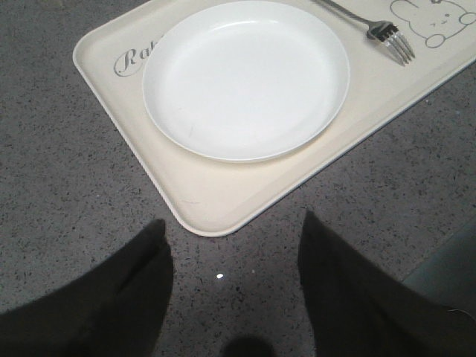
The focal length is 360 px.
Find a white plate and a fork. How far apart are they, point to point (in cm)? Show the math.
White plate: at (245, 81), depth ≈ 34.0 cm
Fork: at (382, 31), depth ≈ 34.1 cm
Gap in the image plane ≈ 13.5 cm
Depth gap = 34.1 - 34.0 = 0.1 cm
Distance = sqrt(gap in the image plane^2 + depth gap^2) = sqrt(13.5^2 + 0.1^2) = 13.5 cm
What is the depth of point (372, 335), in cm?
7.4
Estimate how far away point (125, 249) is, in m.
0.09
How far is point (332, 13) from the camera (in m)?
0.38
